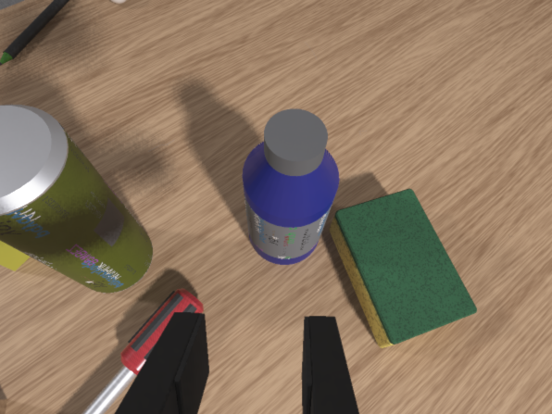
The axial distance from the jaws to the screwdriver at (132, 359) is 8.2 cm.
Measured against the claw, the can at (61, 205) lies left.
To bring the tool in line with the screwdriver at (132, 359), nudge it left.
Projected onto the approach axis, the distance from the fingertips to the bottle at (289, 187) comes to 9.1 cm.
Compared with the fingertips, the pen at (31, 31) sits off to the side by 23.1 cm left.
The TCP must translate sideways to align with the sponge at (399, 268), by 8.0 cm right.
